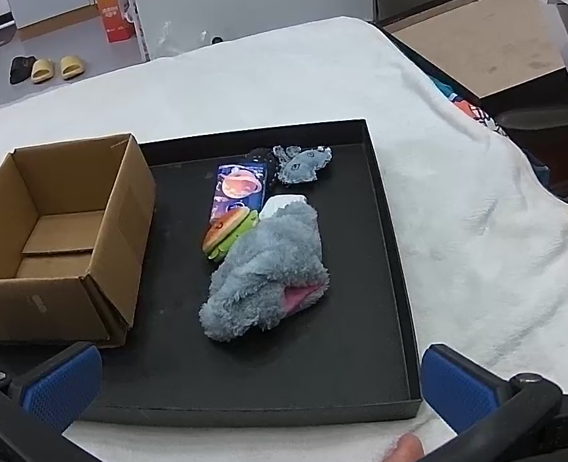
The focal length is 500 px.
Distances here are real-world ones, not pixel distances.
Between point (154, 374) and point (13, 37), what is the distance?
3006 millimetres

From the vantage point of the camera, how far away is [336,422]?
33.8 cm

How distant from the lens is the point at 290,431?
0.342 meters

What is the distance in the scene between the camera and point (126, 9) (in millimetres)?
2089

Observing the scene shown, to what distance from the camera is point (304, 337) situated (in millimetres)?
402

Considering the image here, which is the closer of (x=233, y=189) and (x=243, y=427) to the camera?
(x=243, y=427)

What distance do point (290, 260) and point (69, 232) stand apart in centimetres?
26.7

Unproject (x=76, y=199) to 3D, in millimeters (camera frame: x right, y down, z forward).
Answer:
(-233, -35, 523)

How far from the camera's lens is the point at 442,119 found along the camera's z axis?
0.595 meters

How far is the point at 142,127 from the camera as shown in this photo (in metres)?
0.678

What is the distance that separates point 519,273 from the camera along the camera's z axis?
1.345 feet

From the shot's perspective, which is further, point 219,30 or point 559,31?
point 219,30

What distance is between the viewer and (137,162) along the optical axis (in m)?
0.463

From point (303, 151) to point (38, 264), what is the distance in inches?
12.68

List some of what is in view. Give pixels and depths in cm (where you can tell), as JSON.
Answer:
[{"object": "cardboard box", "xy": [53, 248], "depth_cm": 48.9}, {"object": "purple packet", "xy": [239, 187], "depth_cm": 49.8}, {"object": "black tray", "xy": [386, 254], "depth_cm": 45.5}, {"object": "grey plush", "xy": [266, 278], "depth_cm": 37.3}, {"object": "burger toy", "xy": [229, 232]}]

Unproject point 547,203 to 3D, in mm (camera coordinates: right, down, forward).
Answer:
(269, -28, 455)

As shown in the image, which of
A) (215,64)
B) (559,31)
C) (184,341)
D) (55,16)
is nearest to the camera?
(184,341)

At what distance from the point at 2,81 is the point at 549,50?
2326 mm
